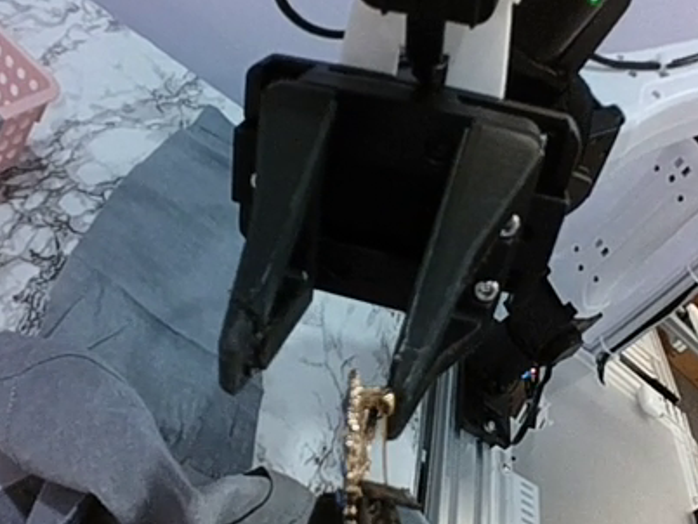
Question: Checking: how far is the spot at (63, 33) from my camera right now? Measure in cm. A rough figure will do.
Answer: Around 54 cm.

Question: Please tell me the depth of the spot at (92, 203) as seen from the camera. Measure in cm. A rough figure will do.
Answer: Around 43 cm.

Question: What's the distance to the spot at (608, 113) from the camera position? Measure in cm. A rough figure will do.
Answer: Around 28 cm.

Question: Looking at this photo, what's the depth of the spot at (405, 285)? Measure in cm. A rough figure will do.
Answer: Around 18 cm.

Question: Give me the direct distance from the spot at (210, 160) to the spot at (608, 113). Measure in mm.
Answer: Around 384 mm.

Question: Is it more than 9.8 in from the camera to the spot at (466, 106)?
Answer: Nope.

